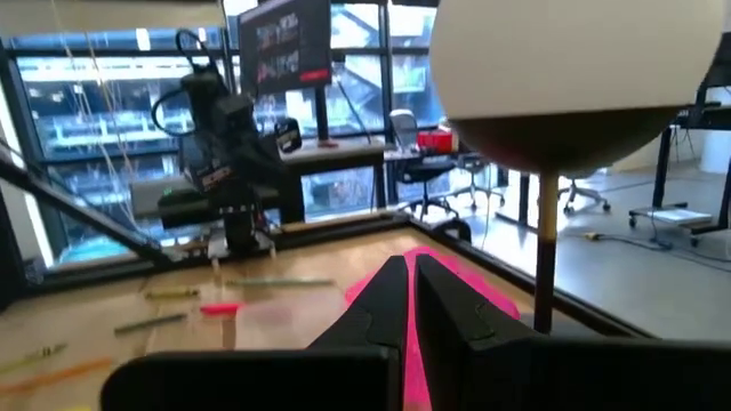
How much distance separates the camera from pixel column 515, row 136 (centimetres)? 26.1 centimetres
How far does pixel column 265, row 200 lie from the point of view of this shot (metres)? 1.014 metres
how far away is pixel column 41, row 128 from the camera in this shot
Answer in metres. 2.961 metres
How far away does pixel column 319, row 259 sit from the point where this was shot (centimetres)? 69.7 centimetres
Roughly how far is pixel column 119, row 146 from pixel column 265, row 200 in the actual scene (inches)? 115.2 inches
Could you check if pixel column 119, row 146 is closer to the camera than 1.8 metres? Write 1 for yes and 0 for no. 0
